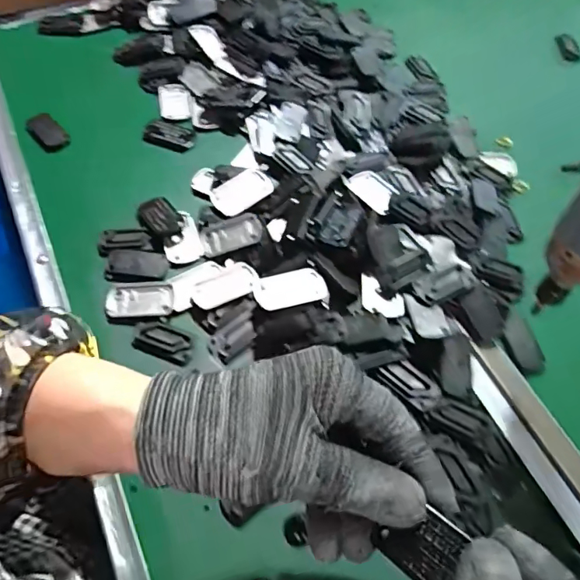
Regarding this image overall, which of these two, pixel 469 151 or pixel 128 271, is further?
pixel 469 151

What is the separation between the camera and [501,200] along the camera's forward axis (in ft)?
1.48

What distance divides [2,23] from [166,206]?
0.35 m

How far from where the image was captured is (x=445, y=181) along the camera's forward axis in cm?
45.0

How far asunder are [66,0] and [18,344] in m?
0.53

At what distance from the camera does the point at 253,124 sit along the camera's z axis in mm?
485

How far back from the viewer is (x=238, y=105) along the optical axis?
481 mm

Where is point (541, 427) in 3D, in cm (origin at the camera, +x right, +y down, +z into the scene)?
(17.8, 9.7, 34.5)

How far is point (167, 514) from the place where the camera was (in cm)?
31.0

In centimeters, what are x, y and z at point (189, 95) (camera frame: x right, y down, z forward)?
(-10.6, -20.5, 51.4)

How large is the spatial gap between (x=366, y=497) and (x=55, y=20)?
61.3 cm

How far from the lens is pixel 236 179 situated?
436 millimetres

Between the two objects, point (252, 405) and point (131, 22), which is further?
point (131, 22)

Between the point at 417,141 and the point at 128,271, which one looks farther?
the point at 417,141

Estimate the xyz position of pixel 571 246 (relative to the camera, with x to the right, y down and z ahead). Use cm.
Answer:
(15.2, -2.4, 26.4)

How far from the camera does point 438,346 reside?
0.36 m

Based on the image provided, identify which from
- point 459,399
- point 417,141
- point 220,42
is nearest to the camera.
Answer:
point 459,399

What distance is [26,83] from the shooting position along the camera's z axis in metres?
0.54

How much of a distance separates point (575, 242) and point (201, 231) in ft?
0.92

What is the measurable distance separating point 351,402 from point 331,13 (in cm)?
52.3

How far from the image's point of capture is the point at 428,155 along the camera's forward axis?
1.477 ft

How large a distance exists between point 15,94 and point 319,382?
528mm

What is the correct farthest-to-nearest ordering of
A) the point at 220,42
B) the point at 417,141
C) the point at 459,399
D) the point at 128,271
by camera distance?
the point at 220,42 → the point at 417,141 → the point at 128,271 → the point at 459,399
